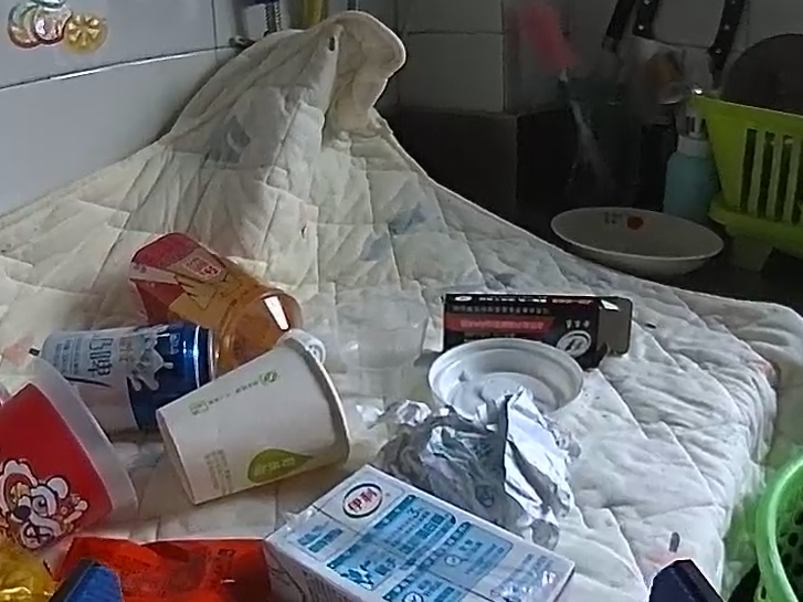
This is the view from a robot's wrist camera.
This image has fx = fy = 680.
Operator: If a robot that mixes up left and right were told to grab the one on the right in this view, which of the white paper cup located at (266, 419) or the red snack cup located at (39, 474) would it grab?
Robot: the red snack cup
Operator: From the camera's view, which side of the red snack cup located at (39, 474) should you push, right or left, to slide it away from the white paper cup located at (266, 419)?
Robot: right
